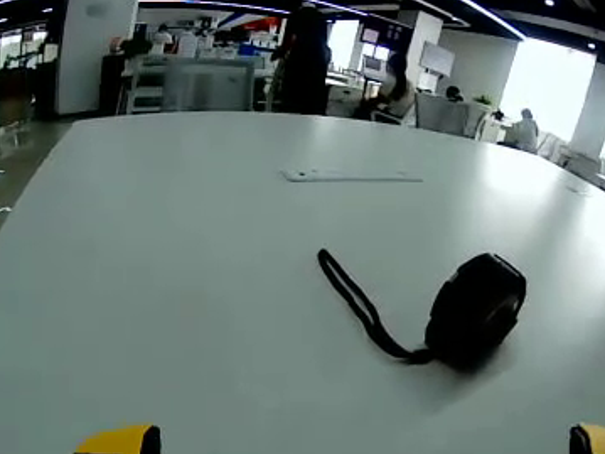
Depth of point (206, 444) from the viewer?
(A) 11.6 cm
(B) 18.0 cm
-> B
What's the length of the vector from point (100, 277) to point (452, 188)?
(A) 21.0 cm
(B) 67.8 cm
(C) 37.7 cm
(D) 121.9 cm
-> B
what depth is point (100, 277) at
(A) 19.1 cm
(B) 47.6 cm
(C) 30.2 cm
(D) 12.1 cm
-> C
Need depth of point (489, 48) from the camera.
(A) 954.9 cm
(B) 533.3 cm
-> B
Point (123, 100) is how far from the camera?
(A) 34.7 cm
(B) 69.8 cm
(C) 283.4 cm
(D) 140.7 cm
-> C
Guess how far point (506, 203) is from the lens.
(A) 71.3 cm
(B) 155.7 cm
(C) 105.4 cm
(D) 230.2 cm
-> A
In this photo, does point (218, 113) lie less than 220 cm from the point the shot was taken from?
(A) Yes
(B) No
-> A
